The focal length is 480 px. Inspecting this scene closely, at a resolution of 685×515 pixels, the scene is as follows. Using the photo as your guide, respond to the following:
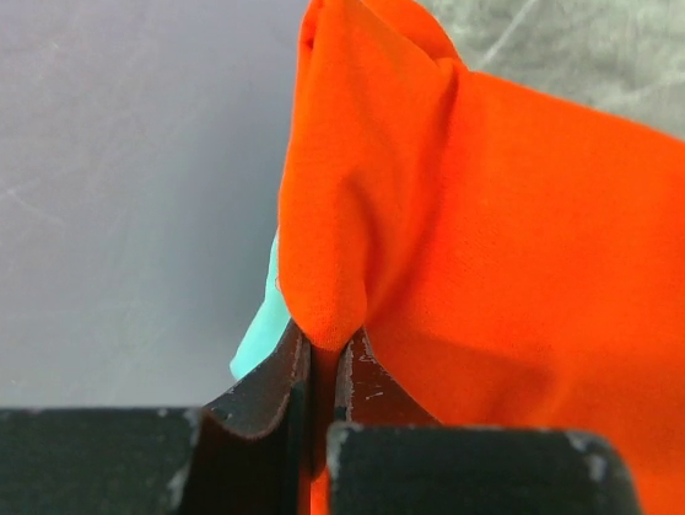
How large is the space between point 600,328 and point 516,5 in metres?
0.171

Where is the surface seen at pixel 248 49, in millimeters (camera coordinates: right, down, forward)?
(-52, -116, 272)

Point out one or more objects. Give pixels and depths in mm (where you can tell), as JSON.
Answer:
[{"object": "orange shirt", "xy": [539, 282], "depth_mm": 162}, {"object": "pale turquoise shirt", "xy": [260, 331]}]

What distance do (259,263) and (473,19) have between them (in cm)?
19.9

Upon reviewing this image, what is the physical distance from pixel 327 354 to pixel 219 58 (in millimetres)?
206

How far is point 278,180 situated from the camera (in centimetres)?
32.2

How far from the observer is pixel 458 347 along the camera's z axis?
15.7 cm

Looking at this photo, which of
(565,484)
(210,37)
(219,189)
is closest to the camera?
(565,484)

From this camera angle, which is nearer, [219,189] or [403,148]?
[403,148]

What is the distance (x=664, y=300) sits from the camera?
160 millimetres

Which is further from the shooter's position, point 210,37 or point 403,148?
point 210,37

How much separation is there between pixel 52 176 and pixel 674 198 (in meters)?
0.250

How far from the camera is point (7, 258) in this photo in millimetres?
213

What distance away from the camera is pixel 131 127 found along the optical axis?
236mm

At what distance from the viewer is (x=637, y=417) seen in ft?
0.524

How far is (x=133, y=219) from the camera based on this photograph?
252 mm

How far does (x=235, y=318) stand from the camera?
33.5 cm

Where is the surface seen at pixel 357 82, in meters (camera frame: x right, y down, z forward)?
(0.004, -0.049, 0.137)
